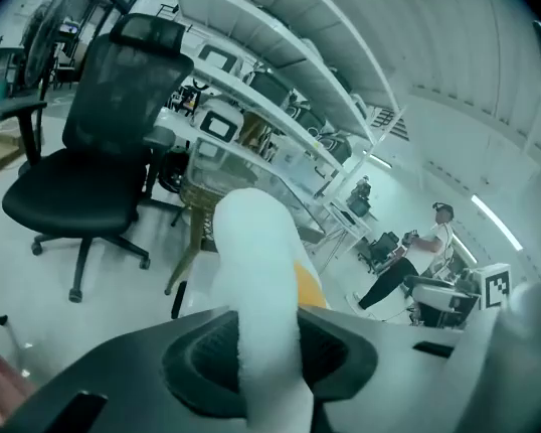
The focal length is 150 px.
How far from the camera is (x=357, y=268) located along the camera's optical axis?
2.67 m

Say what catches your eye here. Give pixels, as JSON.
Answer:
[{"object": "egg pillow", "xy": [256, 272]}]

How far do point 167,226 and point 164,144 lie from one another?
2.638ft

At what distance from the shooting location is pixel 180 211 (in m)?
0.98

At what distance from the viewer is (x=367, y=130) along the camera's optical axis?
1.10m

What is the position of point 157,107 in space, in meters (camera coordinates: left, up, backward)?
(0.491, 0.497, -0.502)

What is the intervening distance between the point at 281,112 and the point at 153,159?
76.0 centimetres

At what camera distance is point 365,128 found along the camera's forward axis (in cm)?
108.6

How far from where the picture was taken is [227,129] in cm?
93.9

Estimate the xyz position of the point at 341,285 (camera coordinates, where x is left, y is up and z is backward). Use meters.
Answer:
(-0.949, -0.900, -1.778)

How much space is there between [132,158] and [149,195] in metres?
0.21

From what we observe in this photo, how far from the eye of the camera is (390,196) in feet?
13.13

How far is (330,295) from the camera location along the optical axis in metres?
1.47

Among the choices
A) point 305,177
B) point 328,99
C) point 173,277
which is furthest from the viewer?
point 305,177

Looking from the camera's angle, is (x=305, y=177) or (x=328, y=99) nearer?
(x=328, y=99)

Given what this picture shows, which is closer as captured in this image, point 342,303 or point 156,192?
point 156,192

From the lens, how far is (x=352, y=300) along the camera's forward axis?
165.1 cm

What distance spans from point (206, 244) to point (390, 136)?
5032mm
